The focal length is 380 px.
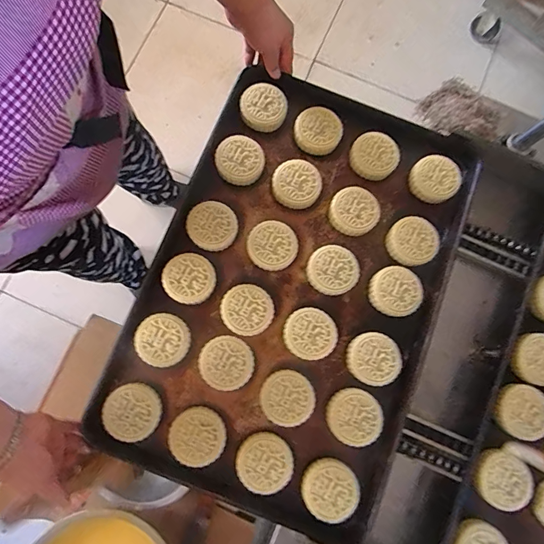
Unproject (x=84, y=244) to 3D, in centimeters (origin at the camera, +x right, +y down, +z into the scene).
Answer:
(-34.1, -5.0, 68.7)

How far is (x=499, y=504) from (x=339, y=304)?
331mm

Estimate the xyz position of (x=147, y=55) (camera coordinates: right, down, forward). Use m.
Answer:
(-0.462, -0.803, 1.412)

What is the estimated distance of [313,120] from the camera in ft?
1.920

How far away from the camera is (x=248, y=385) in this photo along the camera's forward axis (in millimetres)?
530

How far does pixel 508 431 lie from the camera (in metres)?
0.532

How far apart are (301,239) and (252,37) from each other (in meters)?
0.286

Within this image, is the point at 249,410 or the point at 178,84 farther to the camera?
the point at 178,84

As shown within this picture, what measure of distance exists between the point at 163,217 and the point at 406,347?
105.7 centimetres

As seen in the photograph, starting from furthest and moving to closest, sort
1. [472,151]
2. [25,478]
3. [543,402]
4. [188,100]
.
[188,100] → [472,151] → [543,402] → [25,478]

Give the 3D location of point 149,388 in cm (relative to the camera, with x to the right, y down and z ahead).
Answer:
(-16.5, 15.7, 50.9)

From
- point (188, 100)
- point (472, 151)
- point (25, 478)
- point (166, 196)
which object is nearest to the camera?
point (25, 478)

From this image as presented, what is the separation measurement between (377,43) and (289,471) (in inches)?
59.30

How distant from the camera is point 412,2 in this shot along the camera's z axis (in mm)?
1496

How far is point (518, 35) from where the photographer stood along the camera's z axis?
133.1cm

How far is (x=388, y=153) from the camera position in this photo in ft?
1.923

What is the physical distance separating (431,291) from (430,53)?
1320 millimetres

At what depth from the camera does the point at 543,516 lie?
1.716ft

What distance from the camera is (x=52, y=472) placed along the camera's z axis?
0.465 meters

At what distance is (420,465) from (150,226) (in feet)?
3.668

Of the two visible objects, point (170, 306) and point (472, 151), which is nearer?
point (170, 306)

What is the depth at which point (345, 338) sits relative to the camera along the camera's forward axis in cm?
55.2
